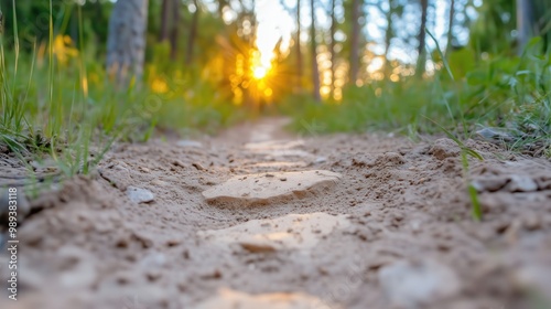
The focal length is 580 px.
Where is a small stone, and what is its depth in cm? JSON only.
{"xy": [278, 232], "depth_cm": 53.0}
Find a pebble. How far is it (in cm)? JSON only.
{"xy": [270, 185], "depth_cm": 67.8}
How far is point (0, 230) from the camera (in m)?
0.467
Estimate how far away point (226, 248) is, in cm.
50.5
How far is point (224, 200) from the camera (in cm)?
64.8
